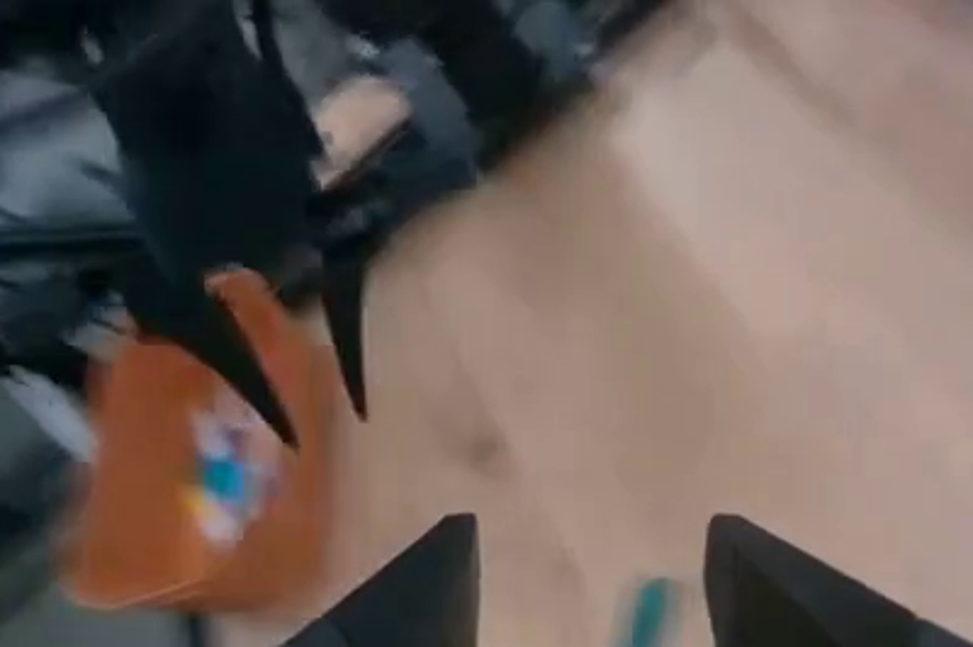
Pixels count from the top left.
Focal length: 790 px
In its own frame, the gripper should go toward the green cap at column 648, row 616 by 2 in to the right and 6 in down.
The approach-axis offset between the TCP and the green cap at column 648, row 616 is 8 in.
